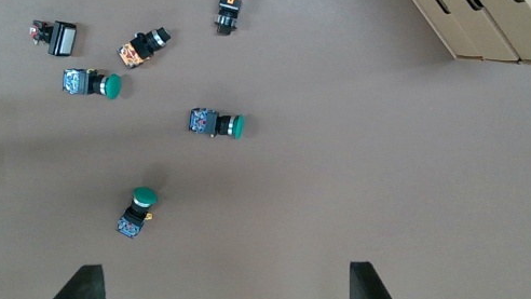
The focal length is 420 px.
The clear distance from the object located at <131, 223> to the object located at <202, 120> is 4.7 inches.
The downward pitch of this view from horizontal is 75°.
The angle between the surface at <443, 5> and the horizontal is 89°.
